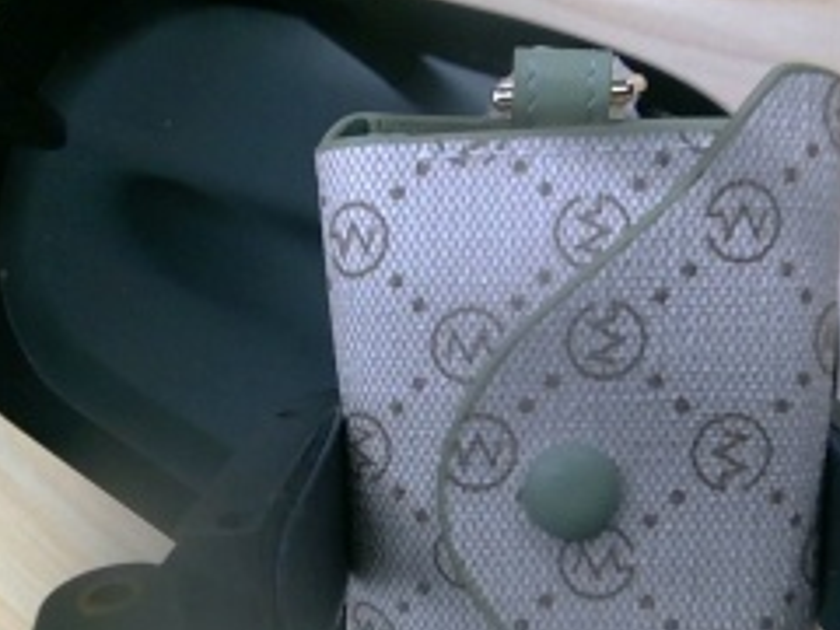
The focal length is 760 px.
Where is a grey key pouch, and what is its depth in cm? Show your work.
Location: (586, 257)
Opposite edges: (351, 434), (824, 434)
Span in the image = 824 − 351 = 473 px
Real span ≈ 5.2 cm
Distance from the camera = focal length × real span ÷ span in the image = 760 × 5.2 ÷ 473 = 8.4 cm
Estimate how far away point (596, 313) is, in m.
0.078
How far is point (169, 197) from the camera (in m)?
0.244
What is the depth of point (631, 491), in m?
0.081
